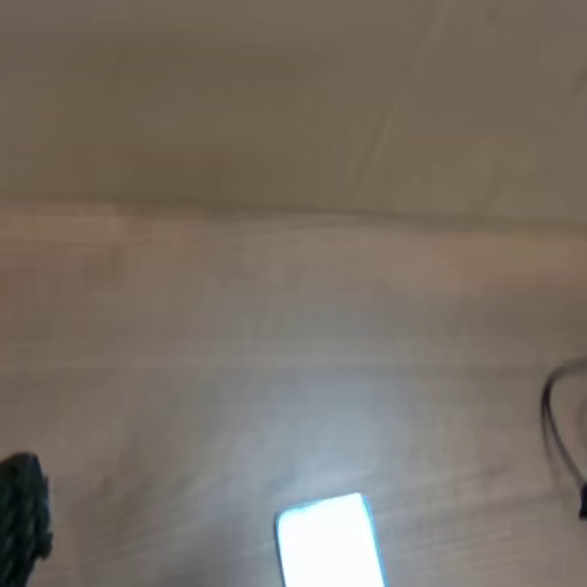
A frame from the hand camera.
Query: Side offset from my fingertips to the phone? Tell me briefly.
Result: It's 1.8cm to the right.
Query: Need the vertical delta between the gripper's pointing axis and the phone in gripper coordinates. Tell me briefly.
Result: You need 27.7cm down.
